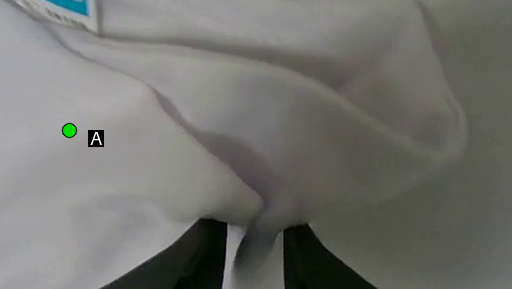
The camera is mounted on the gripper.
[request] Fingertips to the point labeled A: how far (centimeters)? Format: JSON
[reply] {"value_cm": 6.3}
